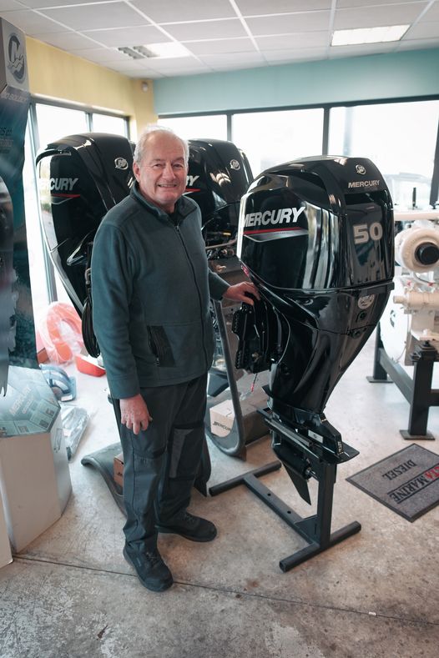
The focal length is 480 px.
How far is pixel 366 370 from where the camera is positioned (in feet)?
12.0

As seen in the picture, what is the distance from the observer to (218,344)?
7.84ft

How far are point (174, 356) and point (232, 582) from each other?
84cm

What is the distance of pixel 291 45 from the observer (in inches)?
193

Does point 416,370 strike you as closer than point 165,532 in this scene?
No

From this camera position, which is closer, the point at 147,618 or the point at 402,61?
the point at 147,618

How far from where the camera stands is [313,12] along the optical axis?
3.86 metres

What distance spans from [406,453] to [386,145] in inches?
190

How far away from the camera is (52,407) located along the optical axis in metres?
2.06

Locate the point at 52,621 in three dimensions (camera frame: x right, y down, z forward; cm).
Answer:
(-55, 96, 157)

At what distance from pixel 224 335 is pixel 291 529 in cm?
88

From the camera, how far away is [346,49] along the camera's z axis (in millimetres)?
5184

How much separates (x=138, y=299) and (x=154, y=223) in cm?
25

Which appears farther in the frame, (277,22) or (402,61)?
(402,61)

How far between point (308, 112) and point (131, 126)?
7.74 feet

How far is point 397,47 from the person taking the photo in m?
5.20

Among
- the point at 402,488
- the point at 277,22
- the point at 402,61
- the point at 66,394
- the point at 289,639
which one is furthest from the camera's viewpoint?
the point at 402,61

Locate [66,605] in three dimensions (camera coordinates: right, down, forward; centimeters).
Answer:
(-52, 94, 162)

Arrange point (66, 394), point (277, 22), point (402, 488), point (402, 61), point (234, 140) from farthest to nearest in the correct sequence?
point (234, 140) → point (402, 61) → point (277, 22) → point (66, 394) → point (402, 488)

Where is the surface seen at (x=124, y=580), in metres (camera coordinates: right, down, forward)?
(-0.34, 0.90, 1.72)

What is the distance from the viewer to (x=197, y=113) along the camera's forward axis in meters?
6.46

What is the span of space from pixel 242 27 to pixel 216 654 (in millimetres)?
4549

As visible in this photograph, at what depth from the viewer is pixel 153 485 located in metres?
1.65
